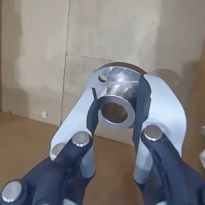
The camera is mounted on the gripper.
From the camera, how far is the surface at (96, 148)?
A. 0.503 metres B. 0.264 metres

B. 0.264 metres

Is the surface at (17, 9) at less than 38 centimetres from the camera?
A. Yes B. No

A. Yes

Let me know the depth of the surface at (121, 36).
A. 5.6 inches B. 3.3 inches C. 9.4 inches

C. 9.4 inches

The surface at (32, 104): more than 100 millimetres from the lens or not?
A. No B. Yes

B. Yes

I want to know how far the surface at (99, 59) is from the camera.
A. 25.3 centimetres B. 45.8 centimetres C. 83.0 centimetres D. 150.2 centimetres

A. 25.3 centimetres

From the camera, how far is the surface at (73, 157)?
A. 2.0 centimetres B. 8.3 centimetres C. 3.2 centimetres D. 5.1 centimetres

B. 8.3 centimetres

